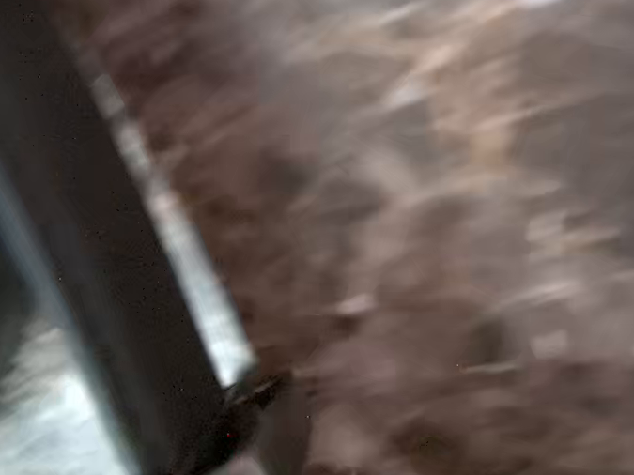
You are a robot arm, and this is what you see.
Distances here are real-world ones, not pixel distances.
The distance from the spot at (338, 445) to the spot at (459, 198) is 1.6 inches.
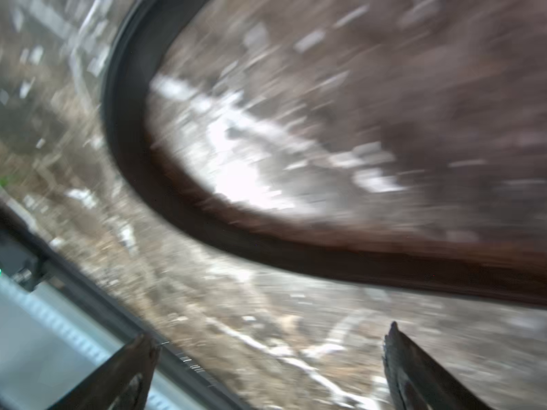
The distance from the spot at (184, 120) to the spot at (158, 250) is 4.2 inches.
